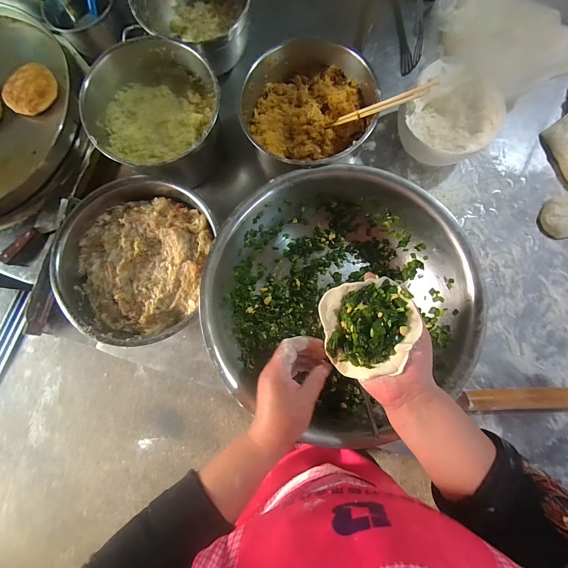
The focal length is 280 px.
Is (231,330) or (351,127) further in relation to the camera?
(351,127)

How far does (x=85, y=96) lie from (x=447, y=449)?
663 millimetres

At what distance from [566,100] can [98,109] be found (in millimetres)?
834

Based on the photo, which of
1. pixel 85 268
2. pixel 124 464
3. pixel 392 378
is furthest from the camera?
pixel 124 464

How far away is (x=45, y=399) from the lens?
1.24 m

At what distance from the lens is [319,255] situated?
513mm

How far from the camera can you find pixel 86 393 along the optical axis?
124.4 centimetres

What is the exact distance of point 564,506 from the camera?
0.25 metres

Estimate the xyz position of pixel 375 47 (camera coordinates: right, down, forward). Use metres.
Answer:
(0.182, -0.472, 0.566)

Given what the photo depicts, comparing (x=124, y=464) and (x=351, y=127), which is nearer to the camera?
(x=351, y=127)

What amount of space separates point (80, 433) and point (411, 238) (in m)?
1.51

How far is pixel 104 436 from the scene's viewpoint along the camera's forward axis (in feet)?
4.04

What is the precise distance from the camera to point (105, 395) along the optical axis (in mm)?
1250

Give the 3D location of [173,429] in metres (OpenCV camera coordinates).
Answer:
(-0.470, 0.620, 1.211)

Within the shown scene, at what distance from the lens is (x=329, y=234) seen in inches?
20.09

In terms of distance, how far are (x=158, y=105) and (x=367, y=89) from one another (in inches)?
14.28

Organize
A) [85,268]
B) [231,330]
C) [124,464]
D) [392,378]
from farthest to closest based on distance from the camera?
[124,464]
[85,268]
[231,330]
[392,378]

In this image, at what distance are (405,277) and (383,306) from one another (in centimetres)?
21.4

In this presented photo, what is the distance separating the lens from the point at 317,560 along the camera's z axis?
0.19 meters

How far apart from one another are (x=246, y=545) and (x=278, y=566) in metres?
0.04

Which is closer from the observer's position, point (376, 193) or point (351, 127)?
point (376, 193)

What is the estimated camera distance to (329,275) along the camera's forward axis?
507 millimetres

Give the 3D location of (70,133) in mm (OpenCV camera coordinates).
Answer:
(-484, -341, 643)
